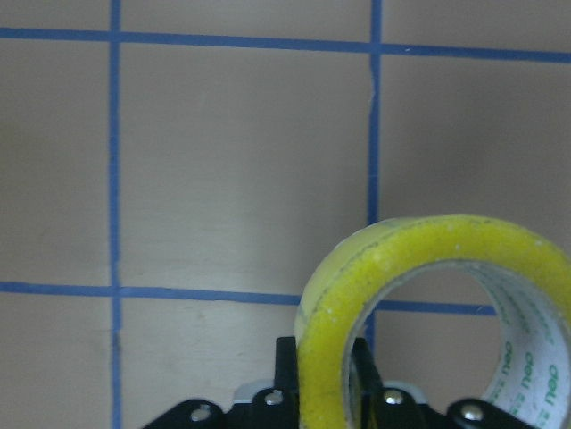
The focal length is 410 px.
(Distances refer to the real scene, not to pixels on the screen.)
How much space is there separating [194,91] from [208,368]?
271mm

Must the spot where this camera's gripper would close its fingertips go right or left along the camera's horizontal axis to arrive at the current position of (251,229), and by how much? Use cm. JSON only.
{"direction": "left", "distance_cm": 4.9}

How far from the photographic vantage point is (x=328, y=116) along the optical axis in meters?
0.391

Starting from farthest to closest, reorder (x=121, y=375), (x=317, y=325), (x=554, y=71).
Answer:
(x=121, y=375), (x=554, y=71), (x=317, y=325)

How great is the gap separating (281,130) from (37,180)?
244mm

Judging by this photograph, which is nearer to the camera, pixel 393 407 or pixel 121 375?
pixel 393 407

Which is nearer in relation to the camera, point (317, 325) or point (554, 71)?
point (317, 325)

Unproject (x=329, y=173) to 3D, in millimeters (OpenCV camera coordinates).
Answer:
(38, -38, 394)

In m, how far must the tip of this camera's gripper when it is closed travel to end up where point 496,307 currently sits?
0.092

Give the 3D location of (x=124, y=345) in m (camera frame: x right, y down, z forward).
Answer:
(-0.164, 0.131, 0.411)

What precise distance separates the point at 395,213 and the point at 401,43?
159 millimetres

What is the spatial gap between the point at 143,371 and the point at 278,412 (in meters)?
0.352

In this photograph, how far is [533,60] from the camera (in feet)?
1.251

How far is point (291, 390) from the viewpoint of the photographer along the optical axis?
120 mm

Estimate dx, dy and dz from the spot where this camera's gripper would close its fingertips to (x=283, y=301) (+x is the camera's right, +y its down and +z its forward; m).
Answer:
(-0.018, 0.027, 0.242)

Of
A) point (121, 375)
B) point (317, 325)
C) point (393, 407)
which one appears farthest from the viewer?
point (121, 375)

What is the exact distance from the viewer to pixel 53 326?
0.411m

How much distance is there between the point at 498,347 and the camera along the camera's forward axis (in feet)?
1.309

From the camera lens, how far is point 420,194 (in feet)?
1.288

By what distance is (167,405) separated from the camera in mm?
413

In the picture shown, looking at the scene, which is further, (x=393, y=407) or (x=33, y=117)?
(x=33, y=117)

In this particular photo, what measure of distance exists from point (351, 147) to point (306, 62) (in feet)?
0.295

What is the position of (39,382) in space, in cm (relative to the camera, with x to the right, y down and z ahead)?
(-25.2, 17.1, 41.5)

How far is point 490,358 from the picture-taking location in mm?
400

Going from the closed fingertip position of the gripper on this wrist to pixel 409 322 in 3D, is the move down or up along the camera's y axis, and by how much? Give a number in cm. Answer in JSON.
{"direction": "down", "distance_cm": 4.7}

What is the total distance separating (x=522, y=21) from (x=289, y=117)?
0.232m

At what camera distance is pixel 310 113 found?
39.1 cm
